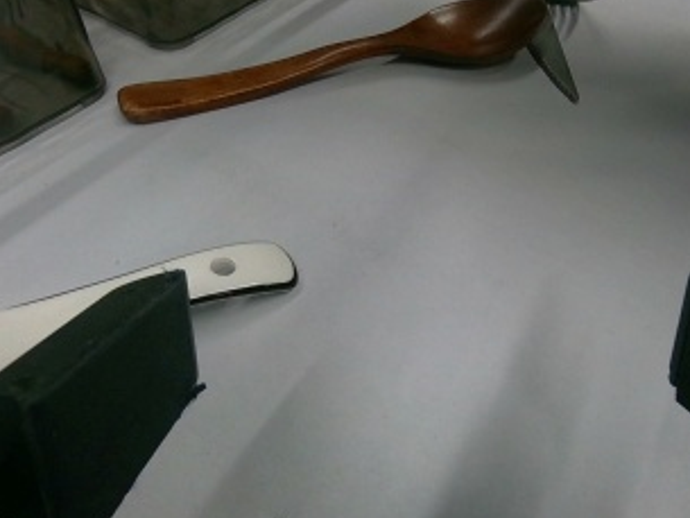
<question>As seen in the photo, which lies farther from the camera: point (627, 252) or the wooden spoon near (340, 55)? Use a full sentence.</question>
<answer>Of the pair point (627, 252) and the wooden spoon near (340, 55), the one farther out is the wooden spoon near (340, 55).</answer>
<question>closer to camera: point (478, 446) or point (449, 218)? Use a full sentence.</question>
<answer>Between point (478, 446) and point (449, 218), the one that comes first in depth is point (478, 446).</answer>
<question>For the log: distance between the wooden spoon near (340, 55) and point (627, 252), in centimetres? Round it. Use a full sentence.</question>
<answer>From the wooden spoon near (340, 55) to point (627, 252) it is 13cm.</answer>
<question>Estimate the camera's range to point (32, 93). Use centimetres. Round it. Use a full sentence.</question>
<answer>Point (32, 93) lies at roughly 17cm from the camera.</answer>
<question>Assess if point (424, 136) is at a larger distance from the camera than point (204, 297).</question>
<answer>Yes.</answer>
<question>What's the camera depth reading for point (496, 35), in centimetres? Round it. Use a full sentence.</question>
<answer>In camera coordinates, point (496, 35) has a depth of 20cm.</answer>
